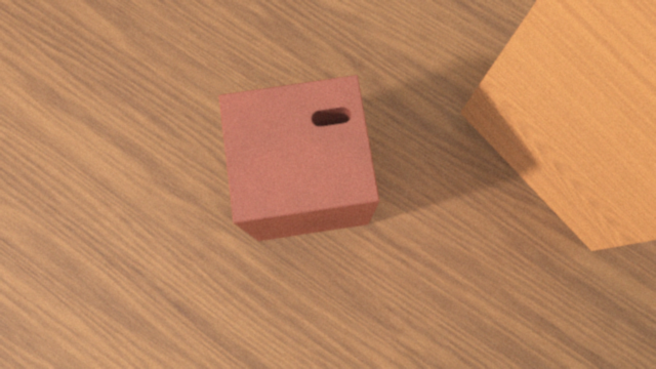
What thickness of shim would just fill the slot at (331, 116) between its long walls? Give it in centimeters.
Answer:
Roughly 0.8 centimetres.
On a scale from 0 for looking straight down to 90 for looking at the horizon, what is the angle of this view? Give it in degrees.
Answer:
Roughly 12°.
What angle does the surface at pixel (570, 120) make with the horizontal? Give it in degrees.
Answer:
Roughly 90°.
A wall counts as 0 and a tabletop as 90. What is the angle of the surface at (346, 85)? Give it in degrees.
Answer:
Roughly 90°.
